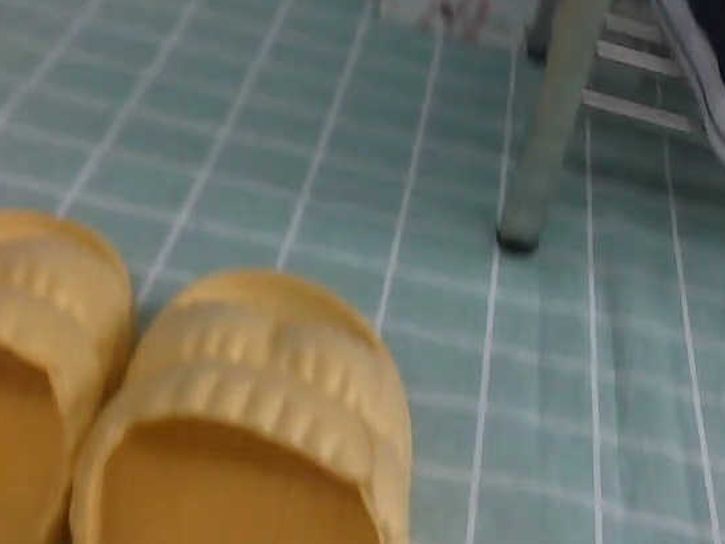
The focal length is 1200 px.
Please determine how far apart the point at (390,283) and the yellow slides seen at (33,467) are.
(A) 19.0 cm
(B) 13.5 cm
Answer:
(A) 19.0 cm
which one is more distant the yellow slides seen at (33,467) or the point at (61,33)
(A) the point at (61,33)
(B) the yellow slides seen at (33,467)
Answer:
(A) the point at (61,33)
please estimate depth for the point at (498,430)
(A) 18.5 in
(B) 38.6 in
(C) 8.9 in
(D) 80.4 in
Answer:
(A) 18.5 in
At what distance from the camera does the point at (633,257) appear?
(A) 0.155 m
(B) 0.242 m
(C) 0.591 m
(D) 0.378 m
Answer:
(C) 0.591 m
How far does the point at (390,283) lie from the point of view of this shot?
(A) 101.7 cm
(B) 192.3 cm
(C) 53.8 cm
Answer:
(C) 53.8 cm
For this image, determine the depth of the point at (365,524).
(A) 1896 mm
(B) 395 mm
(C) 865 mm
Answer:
(B) 395 mm
